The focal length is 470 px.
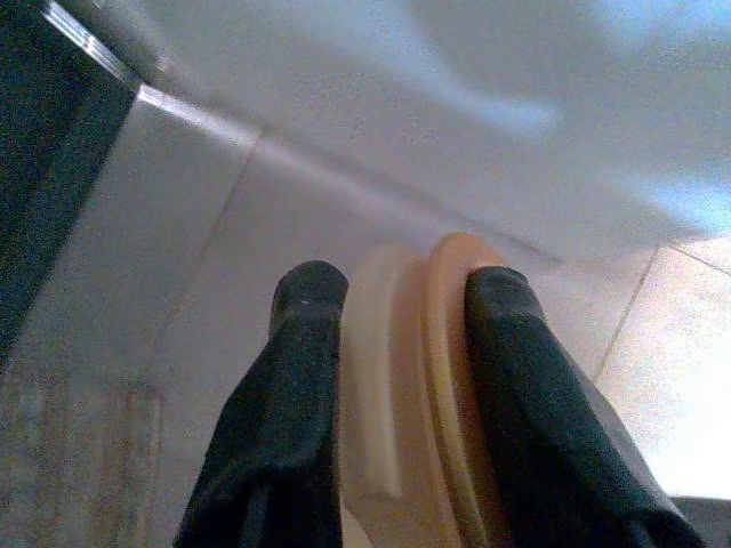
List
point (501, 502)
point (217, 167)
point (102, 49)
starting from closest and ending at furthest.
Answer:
point (501, 502)
point (102, 49)
point (217, 167)

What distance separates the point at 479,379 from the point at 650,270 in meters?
0.705

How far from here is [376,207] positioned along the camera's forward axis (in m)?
0.681

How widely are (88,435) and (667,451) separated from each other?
0.813 metres

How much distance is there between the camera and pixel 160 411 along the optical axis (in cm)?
67.6

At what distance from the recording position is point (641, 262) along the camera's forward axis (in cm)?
66.1

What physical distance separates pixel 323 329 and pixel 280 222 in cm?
63.8

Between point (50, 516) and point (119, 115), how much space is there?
589 mm

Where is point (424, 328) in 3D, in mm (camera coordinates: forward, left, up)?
(75, -9, -9)

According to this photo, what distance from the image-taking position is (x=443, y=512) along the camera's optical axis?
0.060 meters

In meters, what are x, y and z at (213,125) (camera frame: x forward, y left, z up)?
(0.706, 0.235, 0.223)

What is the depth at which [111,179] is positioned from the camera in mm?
710

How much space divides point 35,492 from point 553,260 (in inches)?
31.83

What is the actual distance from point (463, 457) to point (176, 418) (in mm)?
704

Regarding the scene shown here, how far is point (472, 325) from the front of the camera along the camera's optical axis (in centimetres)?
7.4

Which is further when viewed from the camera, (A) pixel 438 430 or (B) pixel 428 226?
(B) pixel 428 226

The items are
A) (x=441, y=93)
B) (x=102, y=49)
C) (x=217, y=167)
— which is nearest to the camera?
(x=441, y=93)

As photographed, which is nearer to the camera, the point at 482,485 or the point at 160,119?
the point at 482,485

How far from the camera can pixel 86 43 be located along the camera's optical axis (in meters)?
0.581

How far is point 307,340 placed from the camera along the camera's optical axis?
0.219ft

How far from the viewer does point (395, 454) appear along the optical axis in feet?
0.205

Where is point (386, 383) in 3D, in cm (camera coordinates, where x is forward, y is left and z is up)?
(6.7, -0.3, -1.6)

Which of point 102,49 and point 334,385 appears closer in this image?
point 334,385
